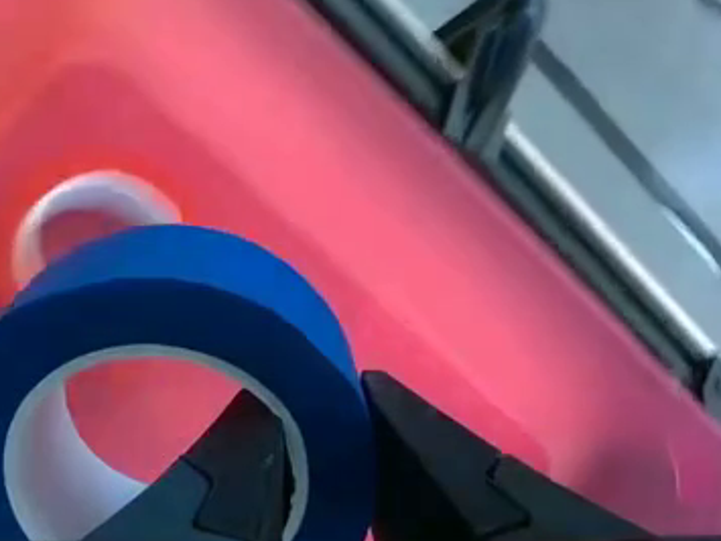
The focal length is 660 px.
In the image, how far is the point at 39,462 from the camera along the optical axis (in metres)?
0.096

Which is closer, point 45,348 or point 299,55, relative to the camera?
point 45,348

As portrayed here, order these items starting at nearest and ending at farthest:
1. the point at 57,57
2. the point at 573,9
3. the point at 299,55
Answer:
the point at 57,57 → the point at 299,55 → the point at 573,9

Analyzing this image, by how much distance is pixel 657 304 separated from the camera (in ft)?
1.045

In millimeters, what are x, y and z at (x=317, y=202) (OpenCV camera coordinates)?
(-16, -24, 238)

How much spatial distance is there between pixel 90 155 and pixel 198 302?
14.0 cm

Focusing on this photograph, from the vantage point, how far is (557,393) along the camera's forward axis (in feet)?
0.921

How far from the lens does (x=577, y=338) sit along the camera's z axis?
28.6 centimetres

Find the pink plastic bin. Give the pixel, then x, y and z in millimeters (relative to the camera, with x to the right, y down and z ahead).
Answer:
(478, 281), at (45, 5, 268)

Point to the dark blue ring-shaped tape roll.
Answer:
(157, 391)

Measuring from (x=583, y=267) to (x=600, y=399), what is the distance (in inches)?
2.19

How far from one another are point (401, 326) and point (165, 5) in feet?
0.460

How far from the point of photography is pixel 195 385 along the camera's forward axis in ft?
0.681

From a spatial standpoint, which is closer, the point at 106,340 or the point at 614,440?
the point at 106,340

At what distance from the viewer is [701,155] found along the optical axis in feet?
7.141

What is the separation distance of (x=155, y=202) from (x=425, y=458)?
0.144 m

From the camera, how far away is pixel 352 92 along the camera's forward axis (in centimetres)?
25.2

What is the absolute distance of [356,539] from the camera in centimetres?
9.3

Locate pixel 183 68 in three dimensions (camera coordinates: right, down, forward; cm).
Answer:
(-6.0, -6.8, 22.0)
